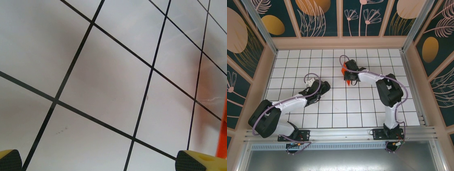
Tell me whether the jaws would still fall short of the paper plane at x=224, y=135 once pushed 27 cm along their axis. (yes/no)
No.

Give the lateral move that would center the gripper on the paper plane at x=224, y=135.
The lateral offset of the paper plane at x=224, y=135 from the gripper fingertips is 21.6 cm to the right.

